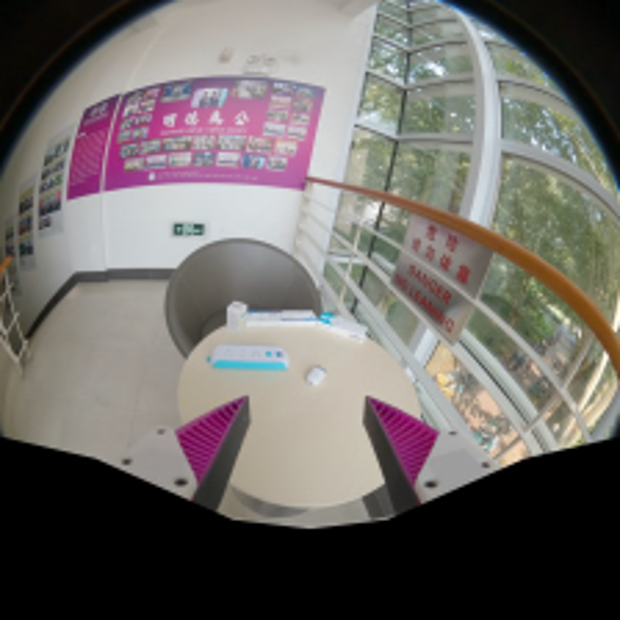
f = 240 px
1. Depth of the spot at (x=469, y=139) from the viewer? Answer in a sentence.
Relative to the camera, the spot at (x=469, y=139) sits at a depth of 110.8 centimeters.
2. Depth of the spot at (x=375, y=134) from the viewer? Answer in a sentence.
Relative to the camera, the spot at (x=375, y=134) sits at a depth of 209.6 centimeters.
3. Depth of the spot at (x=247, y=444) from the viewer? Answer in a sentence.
Relative to the camera, the spot at (x=247, y=444) sits at a depth of 39.9 centimeters.
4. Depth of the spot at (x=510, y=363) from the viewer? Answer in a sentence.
Relative to the camera, the spot at (x=510, y=363) sits at a depth of 121.7 centimeters.
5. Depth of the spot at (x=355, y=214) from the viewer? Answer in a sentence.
Relative to the camera, the spot at (x=355, y=214) sits at a depth of 257.7 centimeters.
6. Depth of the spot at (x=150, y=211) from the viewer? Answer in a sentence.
Relative to the camera, the spot at (x=150, y=211) sits at a depth of 187.0 centimeters.
